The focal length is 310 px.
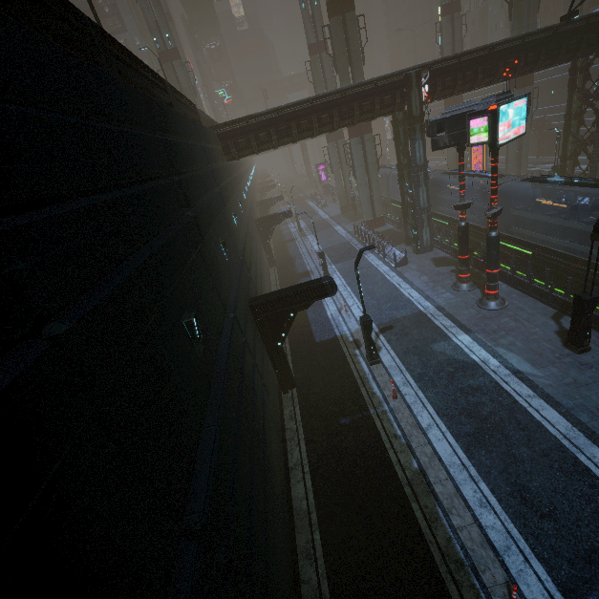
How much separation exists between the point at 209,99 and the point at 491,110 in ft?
245

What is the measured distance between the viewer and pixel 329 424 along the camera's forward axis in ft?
40.0

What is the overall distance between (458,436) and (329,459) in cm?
449

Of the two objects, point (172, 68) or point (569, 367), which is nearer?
point (569, 367)

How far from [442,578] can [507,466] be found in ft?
12.2

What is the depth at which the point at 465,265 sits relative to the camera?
692 inches

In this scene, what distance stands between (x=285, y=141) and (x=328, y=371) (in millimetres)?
14596

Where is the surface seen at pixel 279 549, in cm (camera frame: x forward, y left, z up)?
(764, 51, -625)

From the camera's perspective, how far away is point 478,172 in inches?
822

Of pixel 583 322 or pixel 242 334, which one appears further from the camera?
pixel 583 322

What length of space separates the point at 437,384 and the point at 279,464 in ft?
23.0

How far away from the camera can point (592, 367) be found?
11320 mm

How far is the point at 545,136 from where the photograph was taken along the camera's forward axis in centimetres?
4032

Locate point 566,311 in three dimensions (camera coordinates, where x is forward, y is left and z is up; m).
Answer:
(13.99, -12.23, -0.58)

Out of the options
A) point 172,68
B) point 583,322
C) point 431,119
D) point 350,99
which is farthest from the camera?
point 172,68

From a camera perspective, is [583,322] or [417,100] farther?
[417,100]

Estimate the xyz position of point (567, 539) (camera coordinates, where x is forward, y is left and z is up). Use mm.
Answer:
(7404, -6511, -5824)

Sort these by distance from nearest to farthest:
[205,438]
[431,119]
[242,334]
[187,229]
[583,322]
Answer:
[205,438]
[187,229]
[242,334]
[583,322]
[431,119]

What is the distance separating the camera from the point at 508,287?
56.2 ft

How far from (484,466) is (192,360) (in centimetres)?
933

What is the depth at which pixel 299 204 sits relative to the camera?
2285 inches

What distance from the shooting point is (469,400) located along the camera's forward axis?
1146 cm

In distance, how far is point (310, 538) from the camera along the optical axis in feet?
29.1
